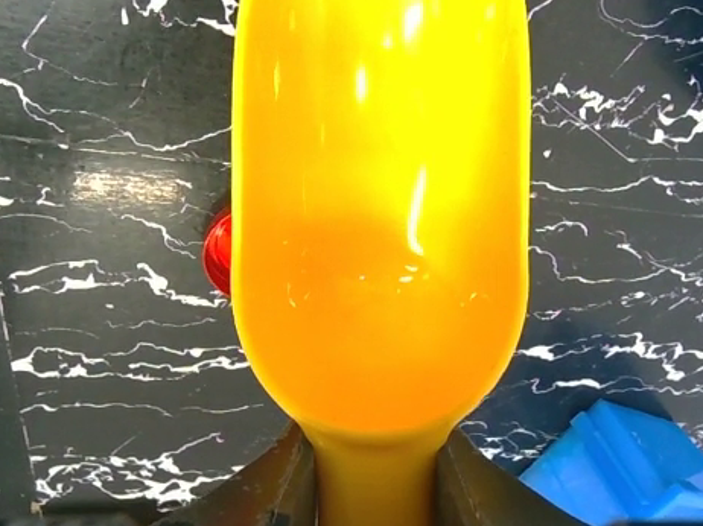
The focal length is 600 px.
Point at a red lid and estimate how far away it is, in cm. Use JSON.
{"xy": [216, 253], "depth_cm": 31.9}
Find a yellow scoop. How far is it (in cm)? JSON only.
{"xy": [382, 75], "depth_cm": 10.6}
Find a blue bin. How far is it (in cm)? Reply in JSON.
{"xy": [623, 462], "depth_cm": 48.7}
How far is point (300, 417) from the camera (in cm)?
11.3
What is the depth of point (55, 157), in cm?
27.3
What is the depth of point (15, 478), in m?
0.41
